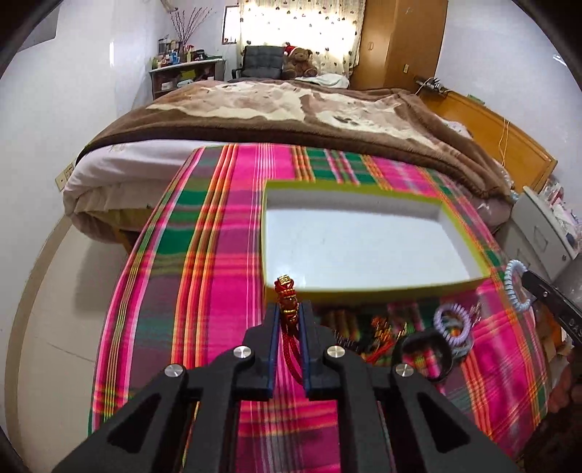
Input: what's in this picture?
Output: A bedroom with a plaid cloth-covered table in front of a bed, holding a shallow white box with a yellow-green rim and some hair ties and bracelet-like accessories, with a black gripper holding a red cord in the foreground and another gripper at the right edge with a pale coiled ring.
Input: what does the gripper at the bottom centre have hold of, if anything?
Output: A red braided or beaded cord
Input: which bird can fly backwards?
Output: Hummingbird
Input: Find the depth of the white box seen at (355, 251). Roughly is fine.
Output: I'd estimate 9 inches.
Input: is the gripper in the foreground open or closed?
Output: Nearly closed, pinching something thin
